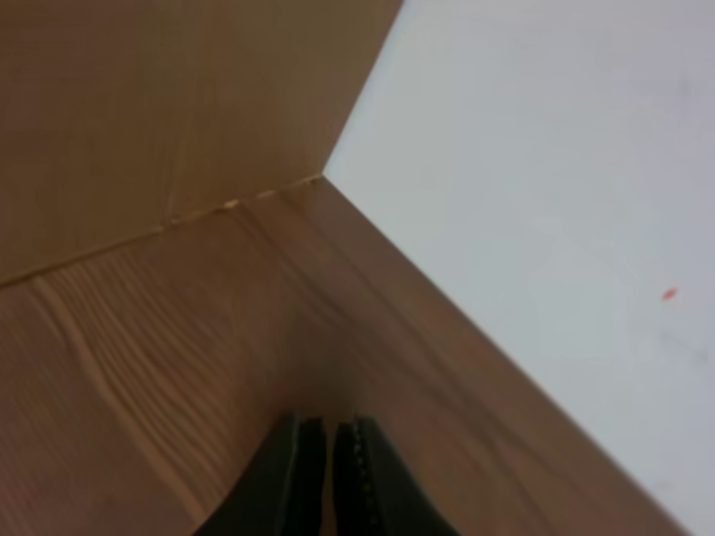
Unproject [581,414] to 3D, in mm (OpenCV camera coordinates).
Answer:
(229, 151, 507)

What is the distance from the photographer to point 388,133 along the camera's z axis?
0.532 meters

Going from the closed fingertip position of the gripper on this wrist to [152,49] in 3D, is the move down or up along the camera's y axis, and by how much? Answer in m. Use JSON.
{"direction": "up", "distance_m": 0.176}

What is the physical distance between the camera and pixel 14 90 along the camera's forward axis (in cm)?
26.0

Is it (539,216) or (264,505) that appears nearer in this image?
(264,505)

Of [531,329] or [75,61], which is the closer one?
[75,61]

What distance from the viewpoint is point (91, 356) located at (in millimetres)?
350

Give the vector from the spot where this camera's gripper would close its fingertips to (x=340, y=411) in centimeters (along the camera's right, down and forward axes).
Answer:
(-0.9, 8.8, 31.6)

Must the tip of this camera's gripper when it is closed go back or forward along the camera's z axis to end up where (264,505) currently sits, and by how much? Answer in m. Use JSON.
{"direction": "back", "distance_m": 0.033}

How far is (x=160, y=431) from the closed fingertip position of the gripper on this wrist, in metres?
0.289

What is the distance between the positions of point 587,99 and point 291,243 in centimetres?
30.3

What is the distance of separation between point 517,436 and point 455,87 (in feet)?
1.124

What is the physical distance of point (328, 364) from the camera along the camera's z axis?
43.7 cm

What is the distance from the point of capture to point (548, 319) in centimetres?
49.3

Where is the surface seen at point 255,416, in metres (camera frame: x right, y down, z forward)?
(-0.081, 0.116, 0.375)

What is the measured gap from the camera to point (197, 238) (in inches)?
18.27

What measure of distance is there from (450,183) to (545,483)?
301 mm

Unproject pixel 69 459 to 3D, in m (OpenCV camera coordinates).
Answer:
(-0.188, 0.125, 0.301)

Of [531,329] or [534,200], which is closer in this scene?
[534,200]

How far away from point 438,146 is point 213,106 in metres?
0.229

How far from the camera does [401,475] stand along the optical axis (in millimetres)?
70

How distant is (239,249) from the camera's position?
0.478m

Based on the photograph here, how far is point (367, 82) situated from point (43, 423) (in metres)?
0.433

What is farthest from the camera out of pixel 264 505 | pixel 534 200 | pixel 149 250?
pixel 534 200

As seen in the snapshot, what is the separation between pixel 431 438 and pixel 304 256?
0.715 feet

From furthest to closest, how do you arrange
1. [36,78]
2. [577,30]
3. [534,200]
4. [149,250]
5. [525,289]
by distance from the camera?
1. [525,289]
2. [534,200]
3. [149,250]
4. [577,30]
5. [36,78]

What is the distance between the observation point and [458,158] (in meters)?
0.492
